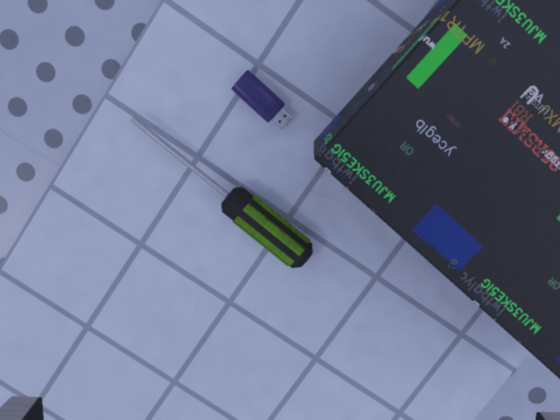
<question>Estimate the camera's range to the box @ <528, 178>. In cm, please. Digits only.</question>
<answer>22.1</answer>
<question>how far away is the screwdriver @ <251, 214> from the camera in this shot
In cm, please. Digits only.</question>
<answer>29.6</answer>
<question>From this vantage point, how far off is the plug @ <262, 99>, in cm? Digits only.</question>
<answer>29.4</answer>
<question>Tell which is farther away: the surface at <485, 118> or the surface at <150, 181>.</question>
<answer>surface at <150, 181></answer>
